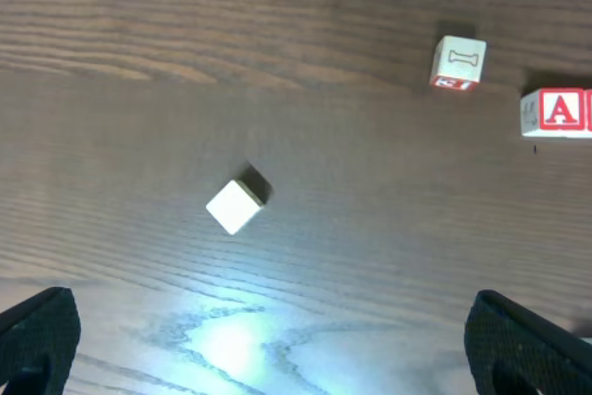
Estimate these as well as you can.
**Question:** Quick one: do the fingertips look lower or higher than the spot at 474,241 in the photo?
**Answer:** lower

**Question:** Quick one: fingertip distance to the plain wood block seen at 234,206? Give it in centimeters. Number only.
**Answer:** 22.8

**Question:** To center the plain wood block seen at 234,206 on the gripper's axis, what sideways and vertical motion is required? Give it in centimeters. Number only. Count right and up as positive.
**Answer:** -2.5, -10.1

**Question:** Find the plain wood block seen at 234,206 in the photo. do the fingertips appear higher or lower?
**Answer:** lower

